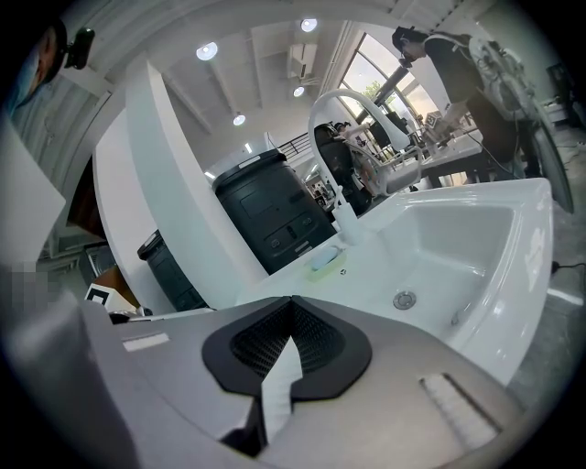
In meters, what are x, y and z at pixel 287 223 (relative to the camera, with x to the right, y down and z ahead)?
(-0.032, -0.039, 0.777)

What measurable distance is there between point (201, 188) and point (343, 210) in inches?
22.39

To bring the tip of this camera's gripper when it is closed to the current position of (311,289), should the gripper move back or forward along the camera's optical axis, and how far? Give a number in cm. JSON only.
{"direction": "forward", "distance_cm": 24.3}

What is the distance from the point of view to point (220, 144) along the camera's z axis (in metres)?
4.308

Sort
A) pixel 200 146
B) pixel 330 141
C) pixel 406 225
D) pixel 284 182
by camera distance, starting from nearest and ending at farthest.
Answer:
pixel 406 225 < pixel 284 182 < pixel 330 141 < pixel 200 146

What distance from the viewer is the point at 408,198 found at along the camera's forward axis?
372 mm

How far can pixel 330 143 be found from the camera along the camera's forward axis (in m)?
1.003

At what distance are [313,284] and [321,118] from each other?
265.63 inches

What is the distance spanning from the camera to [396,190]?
33.51 inches

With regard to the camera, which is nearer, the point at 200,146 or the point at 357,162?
the point at 357,162

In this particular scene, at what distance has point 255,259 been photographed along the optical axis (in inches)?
26.42

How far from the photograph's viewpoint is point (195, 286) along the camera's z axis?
44.3 cm

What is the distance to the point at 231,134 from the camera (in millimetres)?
4303

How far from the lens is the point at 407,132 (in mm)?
1586

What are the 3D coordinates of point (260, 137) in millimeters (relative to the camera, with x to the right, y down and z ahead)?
(-1290, -3618, 4728)

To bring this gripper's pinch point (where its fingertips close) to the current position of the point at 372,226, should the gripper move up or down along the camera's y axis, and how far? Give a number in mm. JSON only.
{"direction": "up", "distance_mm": 65}

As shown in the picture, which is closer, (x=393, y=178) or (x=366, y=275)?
(x=366, y=275)

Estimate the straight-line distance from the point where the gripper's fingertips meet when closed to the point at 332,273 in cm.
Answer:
27.3

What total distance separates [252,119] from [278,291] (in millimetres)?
6126

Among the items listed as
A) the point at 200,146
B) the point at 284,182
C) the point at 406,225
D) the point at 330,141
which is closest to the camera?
the point at 406,225

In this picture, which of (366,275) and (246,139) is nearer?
(366,275)

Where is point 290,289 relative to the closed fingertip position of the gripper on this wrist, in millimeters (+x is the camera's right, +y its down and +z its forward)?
(-1, 109, 256)

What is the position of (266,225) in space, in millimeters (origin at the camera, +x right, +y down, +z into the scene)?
(-146, -28, 745)

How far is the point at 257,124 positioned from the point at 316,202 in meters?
5.550

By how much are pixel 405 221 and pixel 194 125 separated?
20.645ft

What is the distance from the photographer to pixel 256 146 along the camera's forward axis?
4.794 metres

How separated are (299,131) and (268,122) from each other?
51.47 inches
